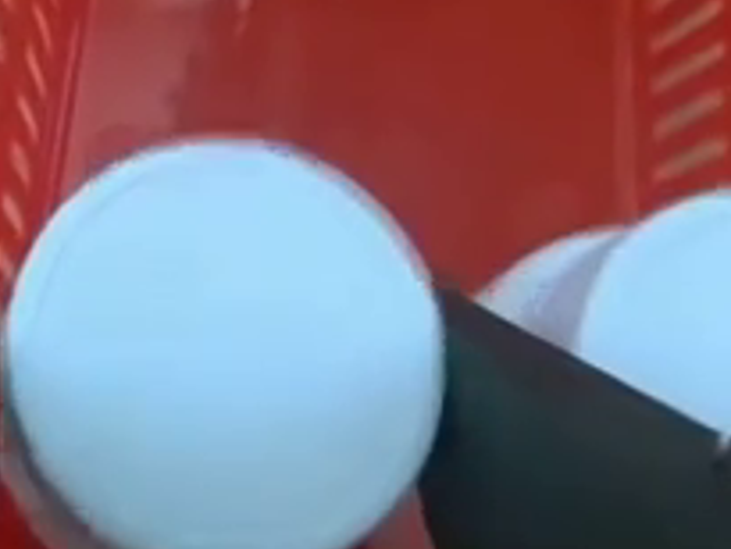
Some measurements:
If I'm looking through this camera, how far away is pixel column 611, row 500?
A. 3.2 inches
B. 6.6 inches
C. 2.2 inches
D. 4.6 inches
A
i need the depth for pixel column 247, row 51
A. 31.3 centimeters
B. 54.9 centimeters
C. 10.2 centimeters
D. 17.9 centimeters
D
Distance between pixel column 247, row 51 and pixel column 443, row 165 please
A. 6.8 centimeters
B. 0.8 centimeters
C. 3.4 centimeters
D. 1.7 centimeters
C
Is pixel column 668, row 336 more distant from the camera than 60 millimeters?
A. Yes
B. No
A
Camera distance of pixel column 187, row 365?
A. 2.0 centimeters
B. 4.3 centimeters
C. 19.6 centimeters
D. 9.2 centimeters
D
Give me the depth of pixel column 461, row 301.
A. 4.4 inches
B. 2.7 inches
A
